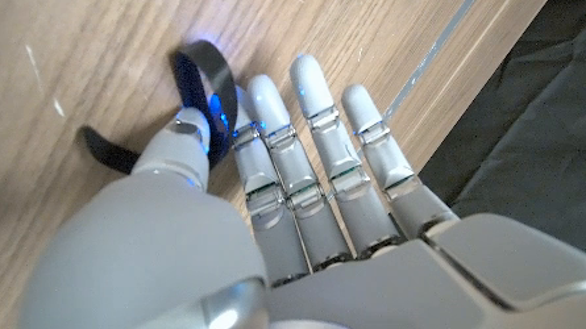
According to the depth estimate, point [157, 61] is 12.4 centimetres from the camera.
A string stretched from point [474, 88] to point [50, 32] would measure 54.2 centimetres.
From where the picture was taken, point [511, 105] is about 51.2 centimetres away.
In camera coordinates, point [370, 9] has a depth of 20.3 centimetres.
